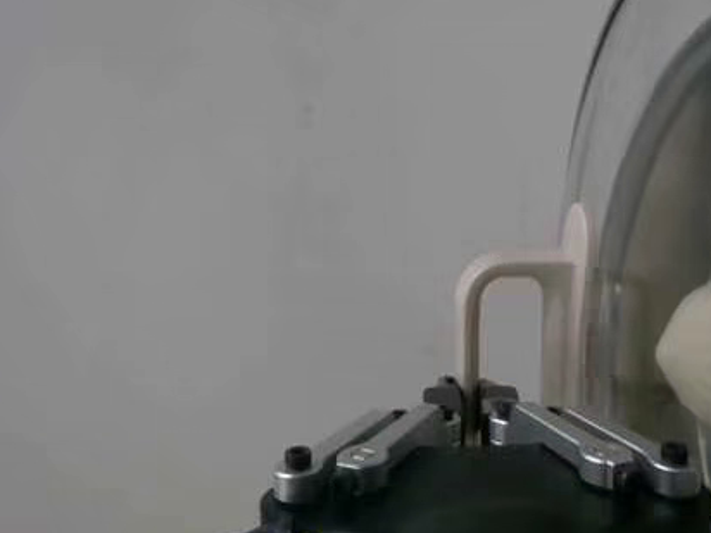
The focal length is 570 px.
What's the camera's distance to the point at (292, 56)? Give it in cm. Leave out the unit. 56.1
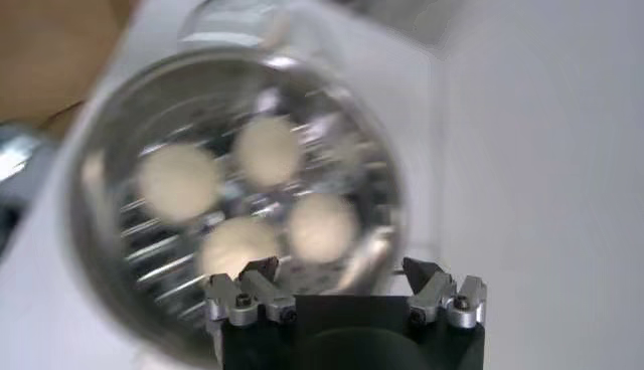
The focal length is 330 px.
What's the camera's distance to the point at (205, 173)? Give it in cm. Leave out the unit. 31.2
